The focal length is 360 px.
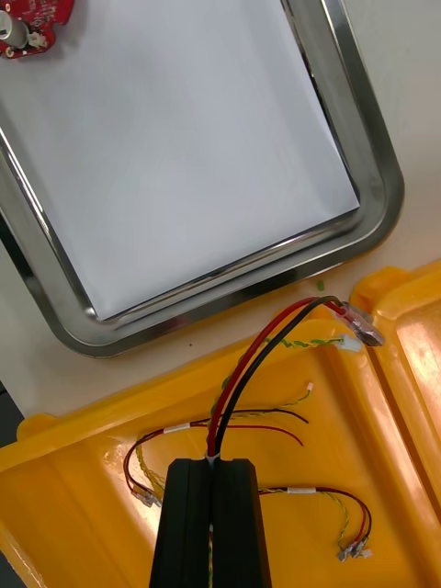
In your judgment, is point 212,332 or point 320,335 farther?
point 212,332

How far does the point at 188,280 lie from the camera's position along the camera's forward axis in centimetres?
27.5

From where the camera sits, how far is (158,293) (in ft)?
0.917

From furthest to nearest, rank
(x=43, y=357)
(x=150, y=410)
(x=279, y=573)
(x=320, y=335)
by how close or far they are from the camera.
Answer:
(x=279, y=573) > (x=43, y=357) > (x=150, y=410) > (x=320, y=335)

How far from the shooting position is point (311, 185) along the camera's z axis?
0.820 feet

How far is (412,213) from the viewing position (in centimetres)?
25.3

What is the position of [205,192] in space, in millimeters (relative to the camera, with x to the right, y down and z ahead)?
(-5, -72, 258)

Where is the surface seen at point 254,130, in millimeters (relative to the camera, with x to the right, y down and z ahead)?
(29, -111, 245)

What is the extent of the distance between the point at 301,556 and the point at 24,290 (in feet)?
1.117

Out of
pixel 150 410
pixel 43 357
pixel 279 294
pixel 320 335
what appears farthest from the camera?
pixel 43 357

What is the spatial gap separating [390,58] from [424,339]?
0.195m

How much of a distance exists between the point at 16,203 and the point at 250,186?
0.168 meters

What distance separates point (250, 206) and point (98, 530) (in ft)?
1.083

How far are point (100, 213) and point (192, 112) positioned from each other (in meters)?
0.097

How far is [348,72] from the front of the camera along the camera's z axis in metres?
0.206

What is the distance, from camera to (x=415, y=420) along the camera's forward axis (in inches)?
8.66

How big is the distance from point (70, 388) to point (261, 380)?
0.537 feet

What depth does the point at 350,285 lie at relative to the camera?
269 millimetres

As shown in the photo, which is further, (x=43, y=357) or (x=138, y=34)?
(x=43, y=357)

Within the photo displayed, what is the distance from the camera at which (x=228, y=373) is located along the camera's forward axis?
220 mm

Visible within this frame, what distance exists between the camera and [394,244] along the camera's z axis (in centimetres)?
25.9

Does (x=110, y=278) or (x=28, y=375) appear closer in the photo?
(x=110, y=278)

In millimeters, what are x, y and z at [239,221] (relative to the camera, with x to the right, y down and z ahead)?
(19, -51, 260)
